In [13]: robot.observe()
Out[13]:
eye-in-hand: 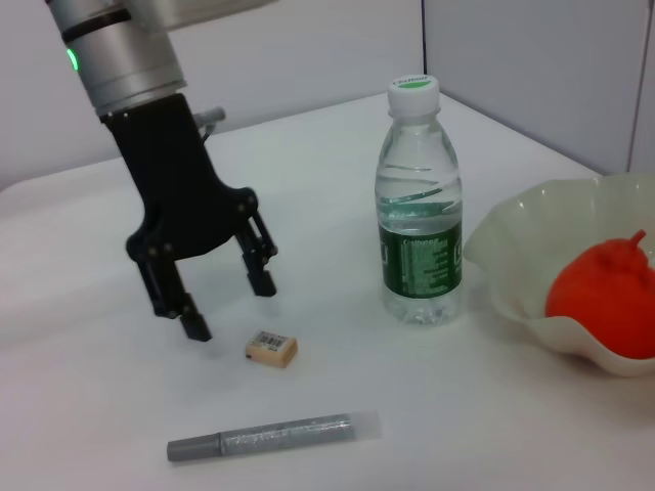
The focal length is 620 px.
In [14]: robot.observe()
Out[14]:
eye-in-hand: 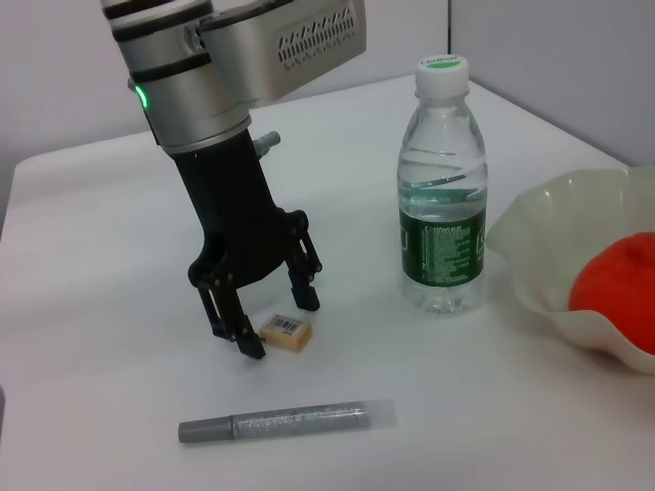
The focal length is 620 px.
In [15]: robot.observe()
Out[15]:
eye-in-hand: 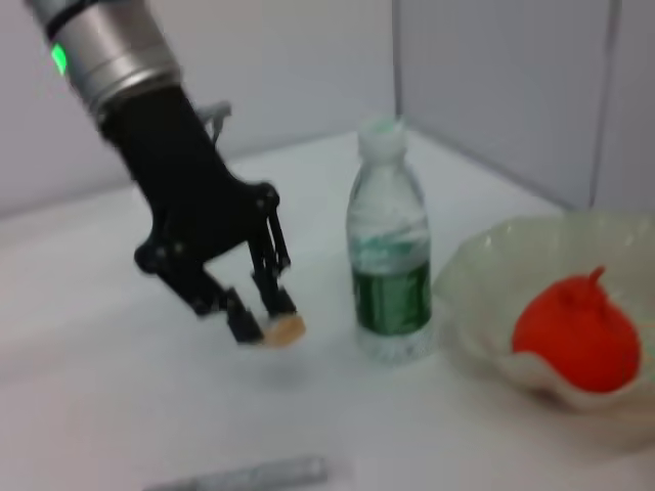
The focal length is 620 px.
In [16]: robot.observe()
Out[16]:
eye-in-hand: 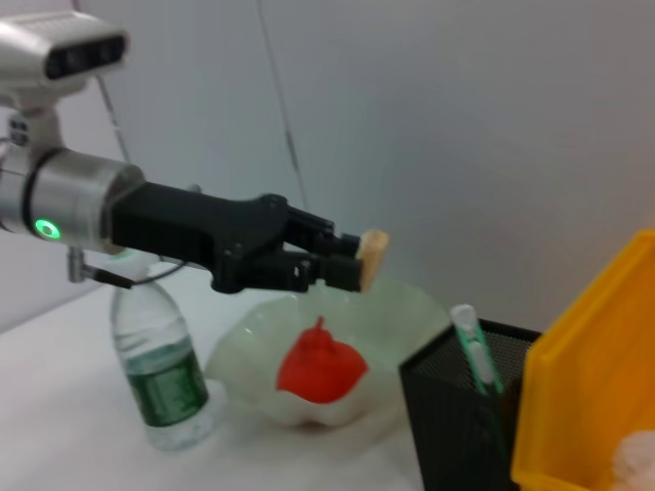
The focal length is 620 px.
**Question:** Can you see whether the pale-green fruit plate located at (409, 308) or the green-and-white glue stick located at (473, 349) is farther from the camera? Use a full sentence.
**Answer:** Between the pale-green fruit plate located at (409, 308) and the green-and-white glue stick located at (473, 349), the greater distance from the camera belongs to the pale-green fruit plate.

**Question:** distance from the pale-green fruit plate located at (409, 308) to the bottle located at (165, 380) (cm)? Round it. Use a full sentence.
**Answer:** The distance separating the pale-green fruit plate located at (409, 308) and the bottle located at (165, 380) is roughly 23 cm.

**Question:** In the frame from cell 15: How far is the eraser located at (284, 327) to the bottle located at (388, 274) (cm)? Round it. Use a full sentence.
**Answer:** Measured point to point, the eraser located at (284, 327) and the bottle located at (388, 274) are 8 cm apart.

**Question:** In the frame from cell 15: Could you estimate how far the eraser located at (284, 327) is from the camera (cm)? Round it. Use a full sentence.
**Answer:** The eraser located at (284, 327) lies at roughly 41 cm from the camera.

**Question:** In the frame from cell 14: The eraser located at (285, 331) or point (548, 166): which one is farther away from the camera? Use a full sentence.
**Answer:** Comparing point (548, 166) and the eraser located at (285, 331), the more distant object is point (548, 166).

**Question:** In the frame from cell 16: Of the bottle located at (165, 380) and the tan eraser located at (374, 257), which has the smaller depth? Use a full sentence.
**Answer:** Checking the bottle located at (165, 380) against the tan eraser located at (374, 257), the one with less depth is the tan eraser.

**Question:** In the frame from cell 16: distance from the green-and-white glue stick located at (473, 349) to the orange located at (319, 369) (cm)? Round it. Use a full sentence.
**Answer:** The distance of the green-and-white glue stick located at (473, 349) from the orange located at (319, 369) is about 15 cm.

